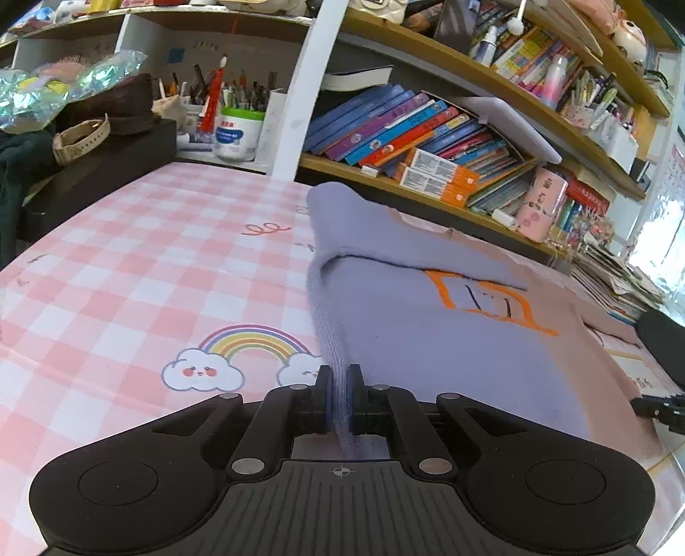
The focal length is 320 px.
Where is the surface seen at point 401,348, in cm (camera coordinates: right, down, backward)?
(3.7, 3.4, -19.9)

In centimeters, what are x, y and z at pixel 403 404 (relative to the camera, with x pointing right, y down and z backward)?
(1.8, 3.2, -9.0)

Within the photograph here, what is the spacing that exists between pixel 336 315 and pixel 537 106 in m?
0.620

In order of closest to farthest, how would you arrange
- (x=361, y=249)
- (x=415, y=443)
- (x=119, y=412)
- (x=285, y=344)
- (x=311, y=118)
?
(x=415, y=443), (x=119, y=412), (x=285, y=344), (x=361, y=249), (x=311, y=118)

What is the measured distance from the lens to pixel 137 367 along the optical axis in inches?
5.40

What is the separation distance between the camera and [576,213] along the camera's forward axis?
2.226 ft

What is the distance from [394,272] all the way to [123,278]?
0.229 metres

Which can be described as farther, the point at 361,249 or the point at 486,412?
the point at 361,249

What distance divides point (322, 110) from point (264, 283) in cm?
48.3

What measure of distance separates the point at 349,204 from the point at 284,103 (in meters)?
0.286

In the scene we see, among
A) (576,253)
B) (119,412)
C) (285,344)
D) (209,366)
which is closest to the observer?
(119,412)

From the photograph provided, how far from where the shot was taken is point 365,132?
0.563m

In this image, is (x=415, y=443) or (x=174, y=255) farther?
(x=174, y=255)

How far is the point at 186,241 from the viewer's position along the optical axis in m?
0.255

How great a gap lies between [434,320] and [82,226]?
0.324 metres

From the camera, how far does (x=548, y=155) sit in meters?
0.514

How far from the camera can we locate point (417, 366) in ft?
0.619

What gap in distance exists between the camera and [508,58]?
18.68 inches

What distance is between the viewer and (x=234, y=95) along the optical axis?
1.838 feet

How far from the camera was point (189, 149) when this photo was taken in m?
0.532

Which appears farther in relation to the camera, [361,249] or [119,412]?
[361,249]

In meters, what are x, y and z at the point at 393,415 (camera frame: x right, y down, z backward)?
(0.014, 0.033, -0.083)

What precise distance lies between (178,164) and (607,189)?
1070 mm
